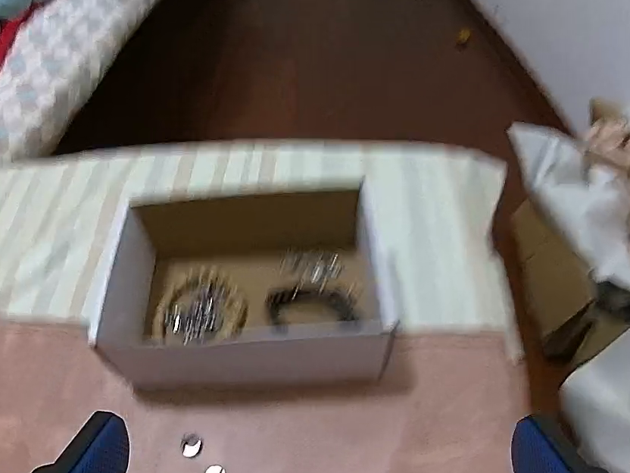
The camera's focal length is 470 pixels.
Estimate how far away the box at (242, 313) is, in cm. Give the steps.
True size ≈ 13.7 cm
Opposite edges: (235, 194), (247, 386)
Apparent size = √((247 − 235)² + (386 − 194)²) = 192 px
Distance from the camera = focal length × true size / apparent size = 470 × 13.7 / 192 = 33.5 cm
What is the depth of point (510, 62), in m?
1.392
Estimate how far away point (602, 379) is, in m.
0.631
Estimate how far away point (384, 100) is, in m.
1.295
